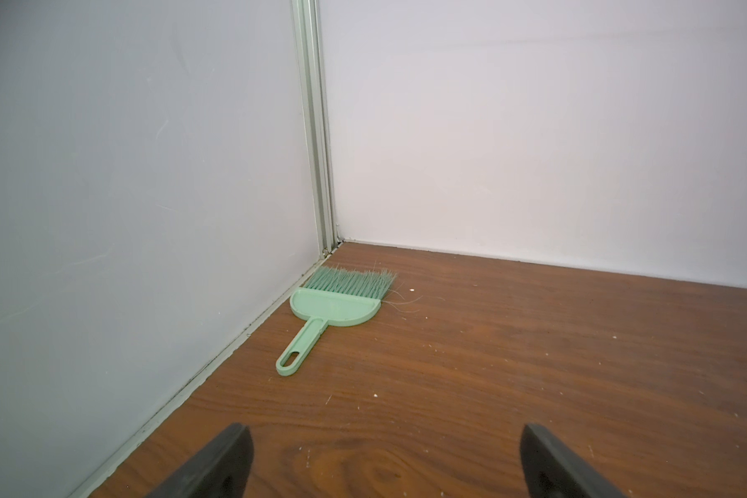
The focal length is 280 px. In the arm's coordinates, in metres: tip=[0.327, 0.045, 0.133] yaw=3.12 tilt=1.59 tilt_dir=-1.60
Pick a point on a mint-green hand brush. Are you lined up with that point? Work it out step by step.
Mint-green hand brush: pixel (340, 296)
Where the gripper would land if lowered vertically: below the picture
Error right in the picture ≈ -0.053 m
Error up in the picture ≈ 0.266 m
Picture right, in the arm's axes = (cos(yaw), sin(yaw)) = (cos(3.12), sin(3.12)) = (-1.000, 0.022)
Picture up, in the arm's axes = (-sin(yaw), cos(yaw)) = (-0.022, -1.000)
Move = error right * picture right + error up * picture up = -0.053 * (-1.000, 0.022) + 0.266 * (-0.022, -1.000) = (0.047, -0.267) m
New position = tip + move = (0.327, 0.045) + (0.047, -0.267) = (0.374, -0.222) m
Length of the move = sqrt(0.047^2 + (-0.267)^2) = 0.271 m
Lined up (within 0.02 m)? 0.271 >= 0.02, so no
